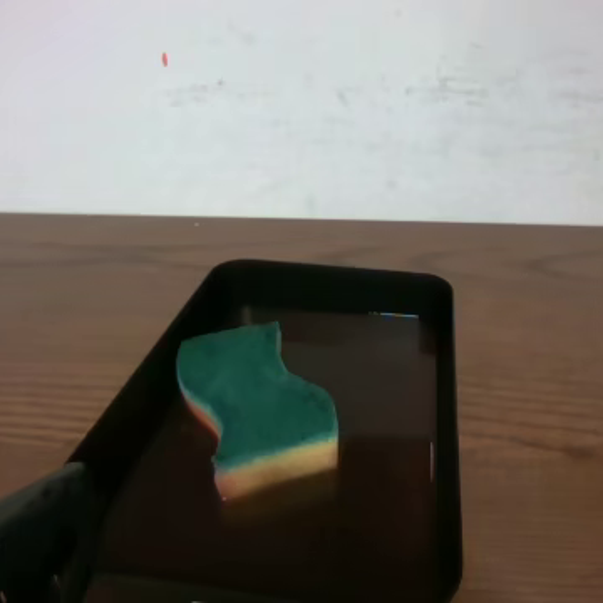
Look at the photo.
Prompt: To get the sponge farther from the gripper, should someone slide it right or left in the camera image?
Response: left

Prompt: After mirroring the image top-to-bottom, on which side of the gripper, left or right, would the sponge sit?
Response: left

